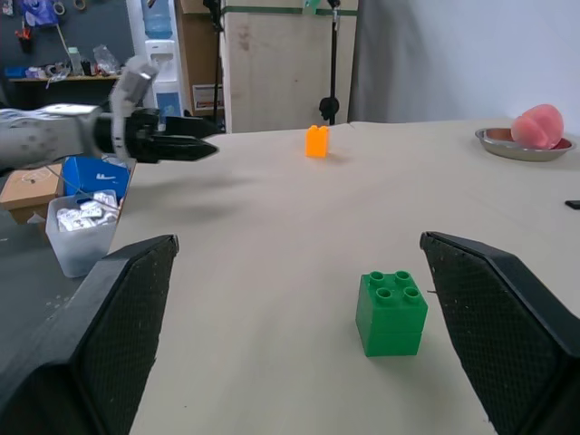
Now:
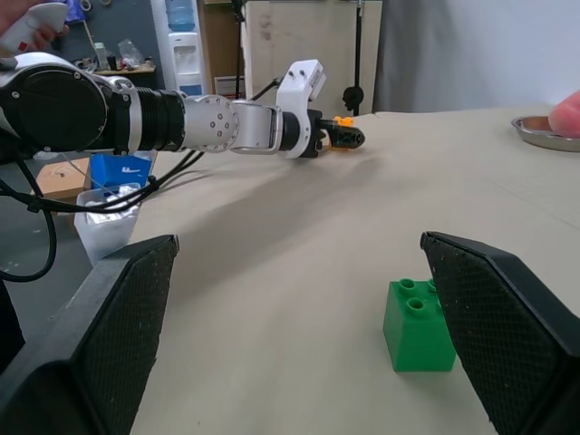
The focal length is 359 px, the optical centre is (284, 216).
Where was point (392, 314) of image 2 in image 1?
[364, 305]
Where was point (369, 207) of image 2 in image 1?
[343, 210]
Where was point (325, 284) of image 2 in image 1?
[303, 281]
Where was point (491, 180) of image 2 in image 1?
[456, 187]
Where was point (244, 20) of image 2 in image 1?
[222, 30]
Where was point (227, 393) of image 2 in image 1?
[212, 380]
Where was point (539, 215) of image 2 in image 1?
[498, 218]
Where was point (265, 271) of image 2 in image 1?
[247, 270]
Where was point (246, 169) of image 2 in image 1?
[226, 174]
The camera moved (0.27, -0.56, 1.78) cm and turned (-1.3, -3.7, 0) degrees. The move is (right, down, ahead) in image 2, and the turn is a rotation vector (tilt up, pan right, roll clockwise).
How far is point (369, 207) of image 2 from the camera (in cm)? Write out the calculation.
In image 1: (343, 210)
Lens distortion: small
Without the rotation = (343, 210) rotated by (1.3, 3.7, 0) degrees = (367, 202)
Disparity in y = 202 − 207 = -5 px, too small to triangulate
Depth ≈ 37.3 cm
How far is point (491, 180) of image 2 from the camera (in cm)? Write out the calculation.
In image 1: (456, 187)
Lens distortion: small
Without the rotation = (456, 187) rotated by (1.3, 3.7, 0) degrees = (486, 178)
Disparity in x = 486 − 491 = -5 px, too small to triangulate
Depth ≈ 42.3 cm
